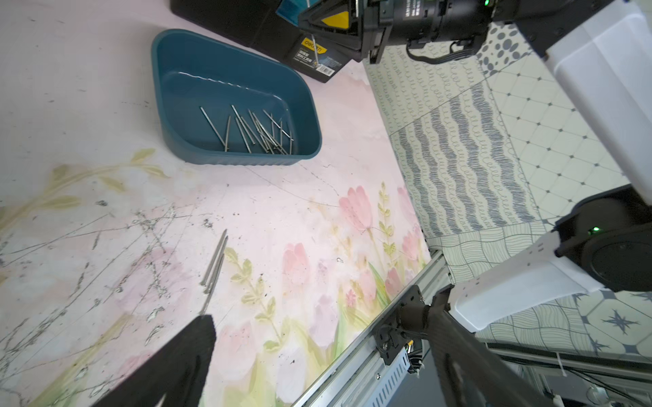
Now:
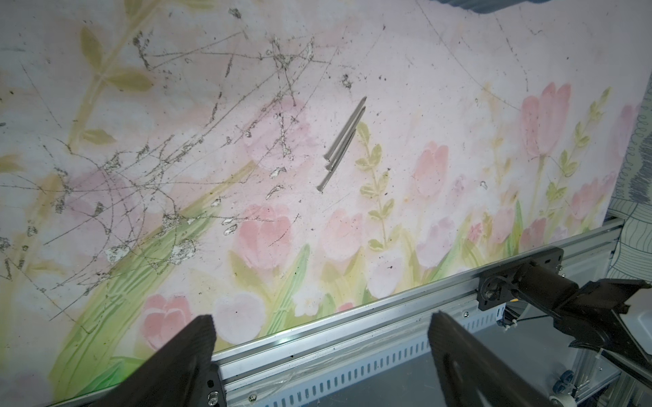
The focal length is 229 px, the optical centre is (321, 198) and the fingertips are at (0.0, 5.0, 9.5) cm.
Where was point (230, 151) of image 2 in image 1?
[99, 311]
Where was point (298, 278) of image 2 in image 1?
out of view
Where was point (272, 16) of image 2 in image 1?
[135, 198]
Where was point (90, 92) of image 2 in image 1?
out of view
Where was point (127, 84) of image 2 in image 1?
out of view
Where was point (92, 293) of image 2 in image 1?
out of view
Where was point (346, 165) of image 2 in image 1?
[223, 284]
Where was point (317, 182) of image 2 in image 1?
[198, 309]
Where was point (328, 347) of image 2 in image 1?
out of view
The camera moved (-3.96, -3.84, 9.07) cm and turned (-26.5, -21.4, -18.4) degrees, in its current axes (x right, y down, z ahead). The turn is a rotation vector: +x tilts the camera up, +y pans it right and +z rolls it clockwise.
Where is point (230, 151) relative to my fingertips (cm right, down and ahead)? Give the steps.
In image 1: (99, 311)
Lens distortion: small
Without the rotation = (99, 311) rotated by (26.5, 21.4, 18.4) degrees = (228, 143)
Shift in y = 143 - 151 = -8 px, too small to triangulate
Depth ≈ 21.5 cm
Right of the camera ≈ -8.6 cm
Down from the camera ≈ -4.2 cm
From the fingertips = (right, down, depth) - fingertips = (-8.6, -4.2, 21.5) - (0.0, 5.0, 9.5) = (-8.6, -9.2, 12.0) cm
Would closing now pinch that exact spot? no
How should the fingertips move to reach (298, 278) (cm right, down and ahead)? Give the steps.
In image 1: out of view, so can't triangulate
Depth ≈ 27.6 cm
Right of the camera ≈ -2.8 cm
Down from the camera ≈ 9.1 cm
From the fingertips = (right, down, depth) - fingertips = (-2.8, 9.1, 27.6) - (0.0, 5.0, 9.5) = (-2.8, 4.1, 18.1) cm
Would closing now pinch that exact spot? no
